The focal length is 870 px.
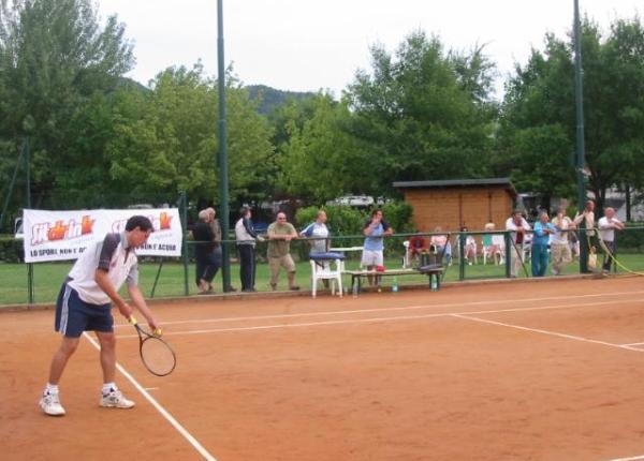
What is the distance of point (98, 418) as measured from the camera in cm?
755

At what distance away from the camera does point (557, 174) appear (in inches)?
1534

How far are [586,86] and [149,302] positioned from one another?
25.4 m

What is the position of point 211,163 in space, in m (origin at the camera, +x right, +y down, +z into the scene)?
(-5.29, -3.23, 41.69)

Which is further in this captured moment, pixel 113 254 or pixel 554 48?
pixel 554 48

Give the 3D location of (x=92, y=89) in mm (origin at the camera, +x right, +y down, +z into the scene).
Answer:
(-12890, -7939, 48750)

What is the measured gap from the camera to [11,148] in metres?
43.0

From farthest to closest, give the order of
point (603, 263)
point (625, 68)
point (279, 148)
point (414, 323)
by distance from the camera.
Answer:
point (279, 148) > point (625, 68) > point (603, 263) > point (414, 323)

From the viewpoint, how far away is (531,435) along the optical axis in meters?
6.79

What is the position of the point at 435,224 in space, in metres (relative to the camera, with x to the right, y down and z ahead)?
(4.13, -0.22, 31.64)

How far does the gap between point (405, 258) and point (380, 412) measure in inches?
639

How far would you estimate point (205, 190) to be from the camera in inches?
1666

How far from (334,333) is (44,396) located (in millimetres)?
5618

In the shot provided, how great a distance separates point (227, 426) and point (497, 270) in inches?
679

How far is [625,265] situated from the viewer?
78.0 feet

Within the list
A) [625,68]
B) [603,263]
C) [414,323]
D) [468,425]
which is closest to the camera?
[468,425]

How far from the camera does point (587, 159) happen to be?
1468 inches

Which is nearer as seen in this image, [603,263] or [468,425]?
[468,425]

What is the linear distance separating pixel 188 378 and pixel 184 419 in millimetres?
1841

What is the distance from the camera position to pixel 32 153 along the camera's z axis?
1753 inches

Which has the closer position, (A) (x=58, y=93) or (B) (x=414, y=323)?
(B) (x=414, y=323)

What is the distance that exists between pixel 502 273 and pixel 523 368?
13.2 metres

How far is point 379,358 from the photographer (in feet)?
34.1
